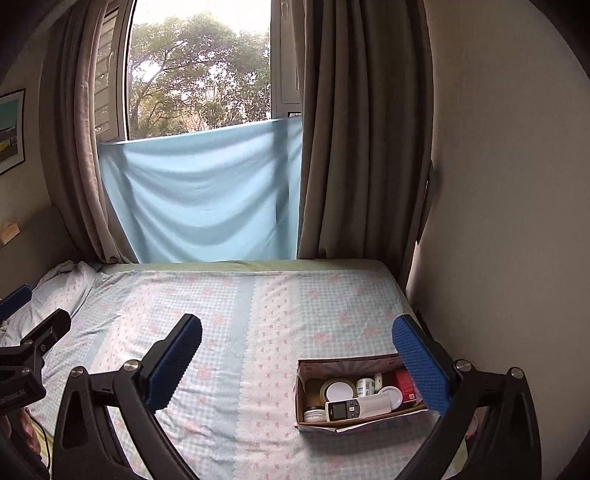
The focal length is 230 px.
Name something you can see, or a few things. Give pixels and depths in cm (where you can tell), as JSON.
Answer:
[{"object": "box", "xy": [306, 388], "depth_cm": 52.1}, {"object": "window", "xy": [199, 66]}]

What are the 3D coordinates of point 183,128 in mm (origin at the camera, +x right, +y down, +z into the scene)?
(-563, -619, 917)

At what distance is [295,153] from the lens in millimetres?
973

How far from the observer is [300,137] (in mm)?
931

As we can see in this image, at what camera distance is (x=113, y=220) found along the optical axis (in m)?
1.007

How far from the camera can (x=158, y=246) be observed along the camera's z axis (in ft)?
3.866

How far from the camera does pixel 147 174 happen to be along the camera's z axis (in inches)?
37.99

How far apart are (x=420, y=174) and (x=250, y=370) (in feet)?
2.942

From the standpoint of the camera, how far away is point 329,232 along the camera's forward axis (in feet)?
3.194

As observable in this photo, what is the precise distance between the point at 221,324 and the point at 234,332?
0.198 ft

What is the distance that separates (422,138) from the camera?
2.194ft

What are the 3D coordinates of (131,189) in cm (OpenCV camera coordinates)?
(-91.0, -34.5, 99.2)

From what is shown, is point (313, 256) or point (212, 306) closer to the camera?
point (212, 306)

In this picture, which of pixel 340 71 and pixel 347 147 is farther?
pixel 347 147

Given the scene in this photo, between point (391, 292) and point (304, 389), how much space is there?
20.52 inches

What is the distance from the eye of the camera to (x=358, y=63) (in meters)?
0.548

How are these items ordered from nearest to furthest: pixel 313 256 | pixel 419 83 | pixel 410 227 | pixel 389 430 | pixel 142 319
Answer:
pixel 389 430, pixel 419 83, pixel 142 319, pixel 410 227, pixel 313 256

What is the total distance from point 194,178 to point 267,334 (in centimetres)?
81.3
